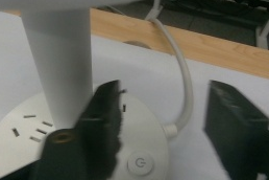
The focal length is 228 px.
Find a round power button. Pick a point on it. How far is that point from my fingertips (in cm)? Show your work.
Where the fingertips would meet: at (159, 100), depth ≈ 11.2 cm
Round power button: at (140, 163), depth ≈ 13.9 cm
Ahead = object depth − fingertip depth = 13.9 − 11.2 = 2.7 cm
Right of the fingertips ≈ -1.0 cm
Down from the fingertips ≈ 4.0 cm
Straight-line distance = √(ahead² + right² + down²) = √(2.7² + (-1.0)² + 4.0²) = 4.9 cm
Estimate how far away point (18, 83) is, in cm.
21.4
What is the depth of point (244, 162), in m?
0.074
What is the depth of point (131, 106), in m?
0.172
